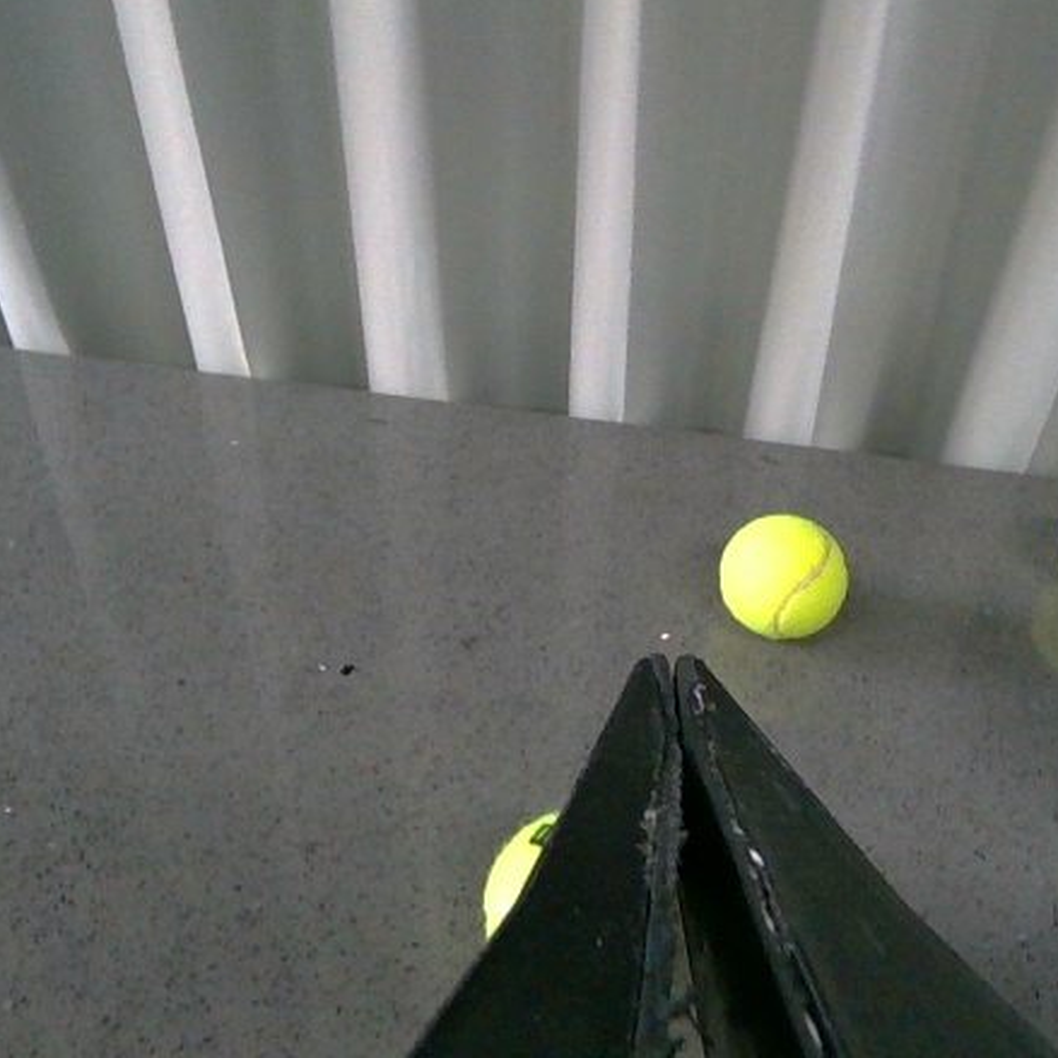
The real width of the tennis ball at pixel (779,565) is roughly 6.6 cm.
